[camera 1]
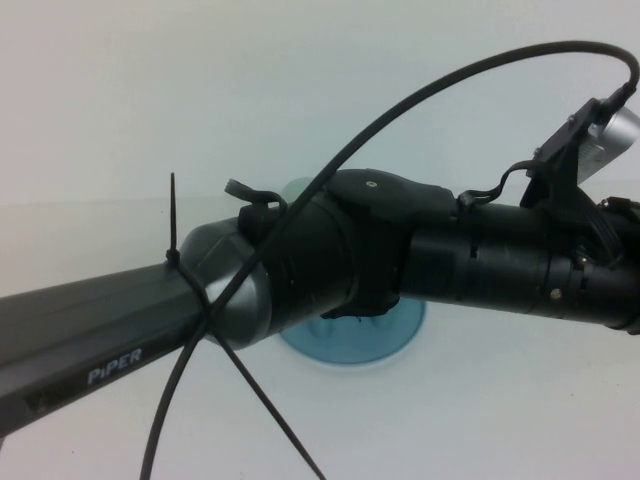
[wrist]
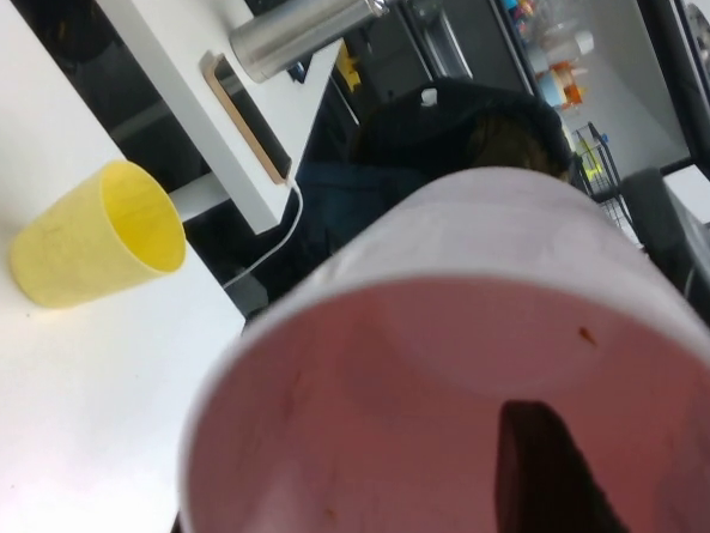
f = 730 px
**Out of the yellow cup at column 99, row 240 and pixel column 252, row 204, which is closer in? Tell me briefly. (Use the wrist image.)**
The yellow cup at column 99, row 240 is in front.

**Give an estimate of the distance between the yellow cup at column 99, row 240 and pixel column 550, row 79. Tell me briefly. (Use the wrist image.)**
Looks like 2053 mm.

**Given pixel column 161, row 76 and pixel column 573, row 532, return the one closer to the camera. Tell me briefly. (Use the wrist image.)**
Pixel column 573, row 532 is closest.

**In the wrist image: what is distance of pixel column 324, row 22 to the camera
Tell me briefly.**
Maybe 811 mm.

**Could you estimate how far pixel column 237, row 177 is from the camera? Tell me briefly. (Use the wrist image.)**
Estimated at 705 mm.

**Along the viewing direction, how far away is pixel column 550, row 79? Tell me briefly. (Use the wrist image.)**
Around 2246 mm.

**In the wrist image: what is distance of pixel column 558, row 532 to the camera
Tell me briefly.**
76 mm or so.

